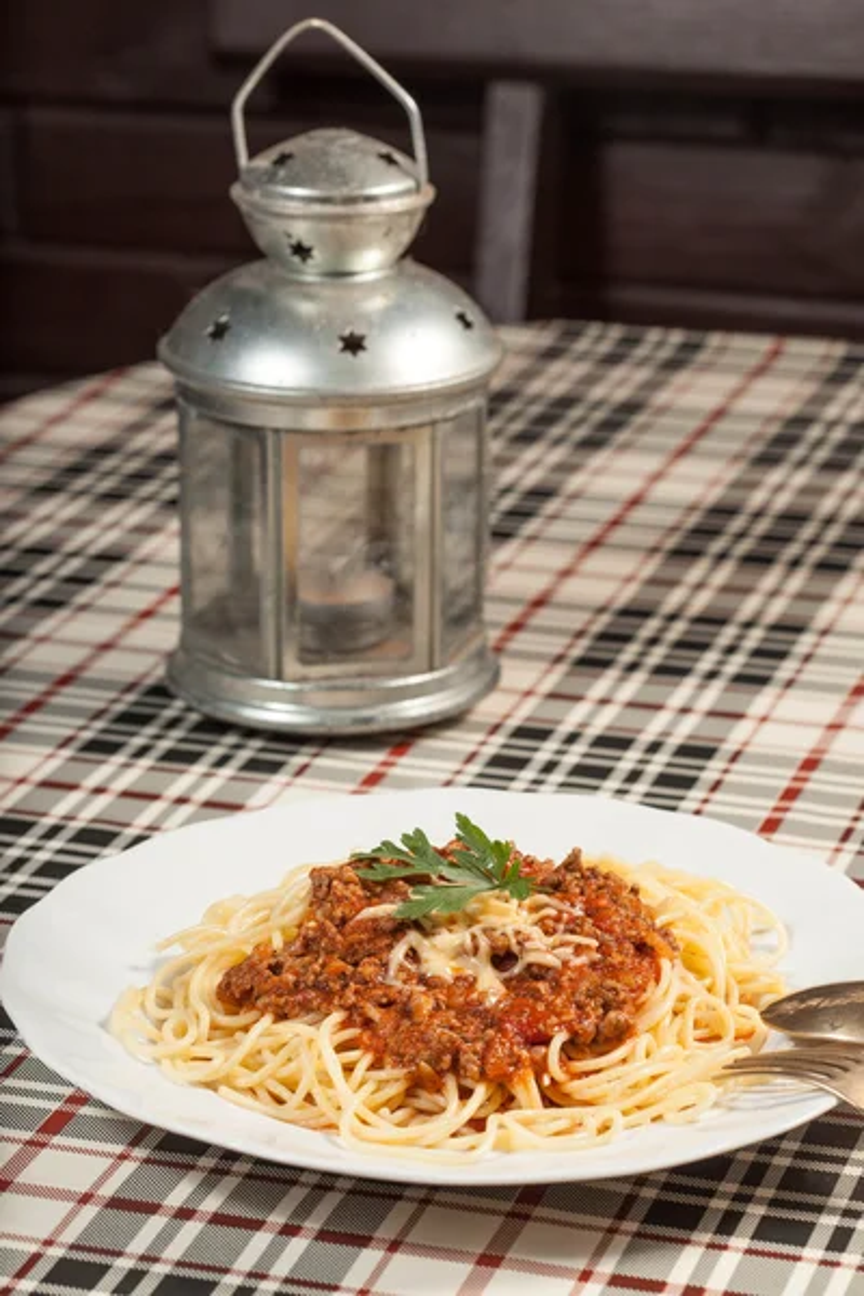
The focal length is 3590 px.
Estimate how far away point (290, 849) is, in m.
1.109
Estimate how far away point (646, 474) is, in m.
1.563
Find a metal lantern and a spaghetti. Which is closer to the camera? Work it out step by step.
Metal lantern: at (335, 448), depth ≈ 121.0 cm
Spaghetti: at (467, 1003), depth ≈ 97.8 cm
Depths: 97.8 < 121.0
Closer to the camera: spaghetti
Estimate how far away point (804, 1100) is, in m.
0.945
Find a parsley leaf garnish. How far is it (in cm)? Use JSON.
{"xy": [446, 871], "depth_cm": 100.4}
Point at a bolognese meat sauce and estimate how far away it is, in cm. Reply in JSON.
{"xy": [456, 999], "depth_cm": 97.8}
